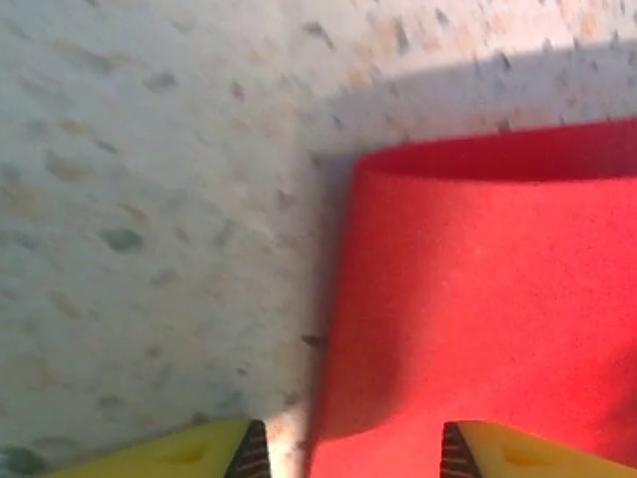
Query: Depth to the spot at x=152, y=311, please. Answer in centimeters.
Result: 8 centimeters
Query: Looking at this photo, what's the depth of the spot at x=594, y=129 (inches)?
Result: 5 inches
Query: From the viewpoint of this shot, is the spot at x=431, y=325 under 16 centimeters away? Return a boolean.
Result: true
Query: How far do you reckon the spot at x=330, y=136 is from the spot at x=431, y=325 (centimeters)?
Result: 3 centimeters
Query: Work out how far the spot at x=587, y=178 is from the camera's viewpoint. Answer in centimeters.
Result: 13 centimeters
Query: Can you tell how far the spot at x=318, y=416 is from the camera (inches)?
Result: 4 inches
